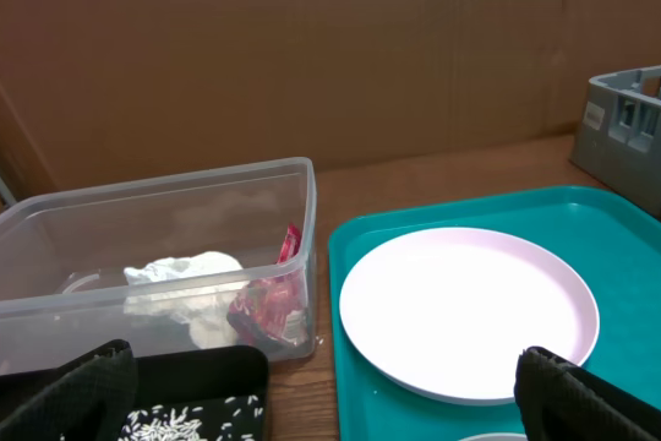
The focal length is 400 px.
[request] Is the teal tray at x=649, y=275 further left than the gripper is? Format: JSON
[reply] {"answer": false}
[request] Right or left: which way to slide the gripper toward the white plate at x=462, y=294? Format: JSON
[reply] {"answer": "right"}
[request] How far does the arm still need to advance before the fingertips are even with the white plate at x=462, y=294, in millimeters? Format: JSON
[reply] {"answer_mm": 200}
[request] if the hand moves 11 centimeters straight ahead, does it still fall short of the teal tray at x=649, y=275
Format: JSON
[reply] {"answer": true}
